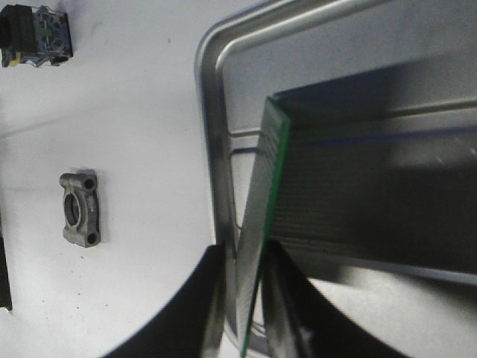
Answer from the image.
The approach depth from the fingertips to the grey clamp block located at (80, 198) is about 15 centimetres.
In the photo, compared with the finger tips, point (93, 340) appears lower.
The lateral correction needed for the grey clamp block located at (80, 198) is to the left.
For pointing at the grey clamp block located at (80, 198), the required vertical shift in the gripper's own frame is down.
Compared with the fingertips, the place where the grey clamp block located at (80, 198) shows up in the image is higher.
